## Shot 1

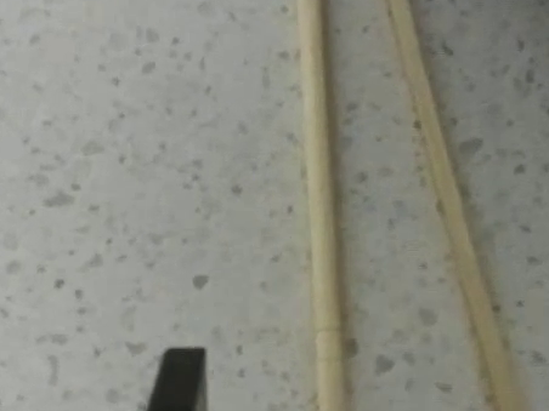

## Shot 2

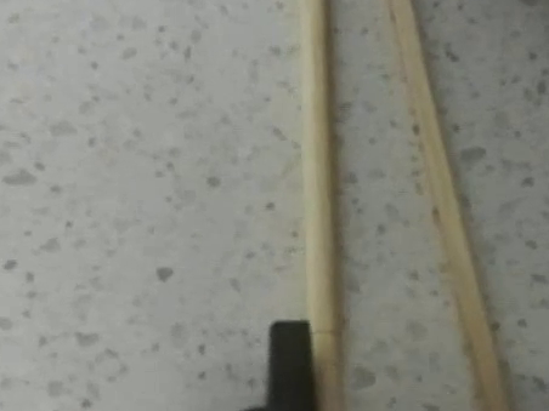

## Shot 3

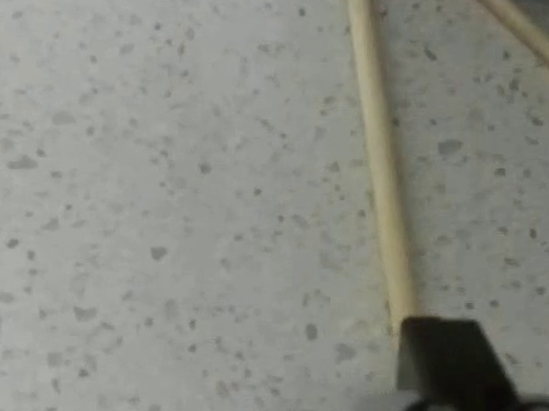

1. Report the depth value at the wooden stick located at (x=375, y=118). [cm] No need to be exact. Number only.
21
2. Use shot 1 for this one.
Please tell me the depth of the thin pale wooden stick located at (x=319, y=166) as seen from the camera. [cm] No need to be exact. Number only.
20
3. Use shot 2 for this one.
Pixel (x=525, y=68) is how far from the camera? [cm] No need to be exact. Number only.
21
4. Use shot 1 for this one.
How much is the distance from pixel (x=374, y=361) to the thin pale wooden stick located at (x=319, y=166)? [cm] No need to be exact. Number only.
5
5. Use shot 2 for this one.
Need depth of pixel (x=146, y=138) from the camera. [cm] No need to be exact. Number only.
19
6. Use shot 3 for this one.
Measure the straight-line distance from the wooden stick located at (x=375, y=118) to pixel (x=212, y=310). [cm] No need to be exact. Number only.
6
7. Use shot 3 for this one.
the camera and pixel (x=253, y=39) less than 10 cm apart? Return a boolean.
false
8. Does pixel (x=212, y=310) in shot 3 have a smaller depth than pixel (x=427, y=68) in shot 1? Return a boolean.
true
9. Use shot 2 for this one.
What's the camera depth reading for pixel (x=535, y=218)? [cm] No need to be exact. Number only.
19
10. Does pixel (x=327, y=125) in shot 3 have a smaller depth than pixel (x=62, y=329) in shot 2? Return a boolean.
false
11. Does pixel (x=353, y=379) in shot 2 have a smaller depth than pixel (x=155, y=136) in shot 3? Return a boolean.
true
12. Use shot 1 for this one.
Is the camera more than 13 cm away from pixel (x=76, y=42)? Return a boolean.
true
